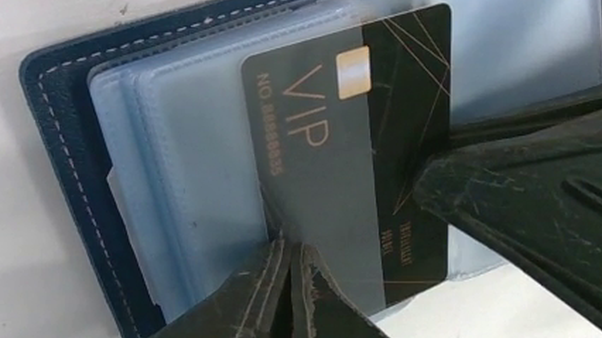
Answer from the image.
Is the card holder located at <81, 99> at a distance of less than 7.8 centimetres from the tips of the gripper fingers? yes
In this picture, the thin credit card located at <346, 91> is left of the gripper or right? right
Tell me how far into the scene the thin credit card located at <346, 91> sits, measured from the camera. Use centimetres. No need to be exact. 14 centimetres
